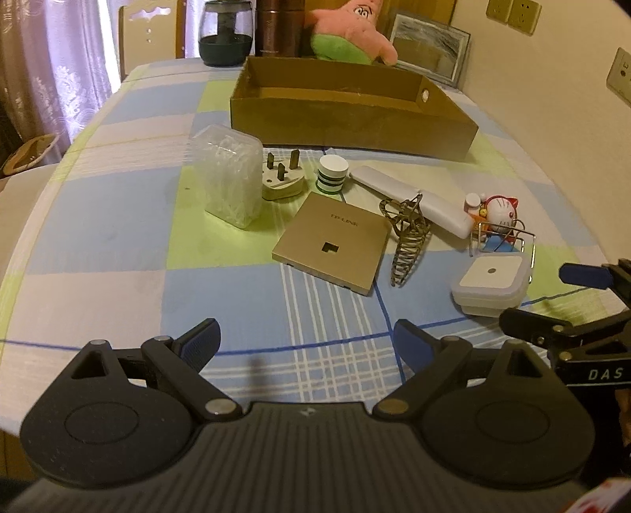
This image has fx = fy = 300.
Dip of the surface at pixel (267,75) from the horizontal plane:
86°
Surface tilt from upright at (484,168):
90°
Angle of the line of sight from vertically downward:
37°
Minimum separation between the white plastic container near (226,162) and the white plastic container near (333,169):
73 millimeters
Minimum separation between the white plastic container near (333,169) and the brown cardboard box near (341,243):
21 millimeters
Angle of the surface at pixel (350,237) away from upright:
89°
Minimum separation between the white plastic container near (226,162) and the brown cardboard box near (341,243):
28 millimeters
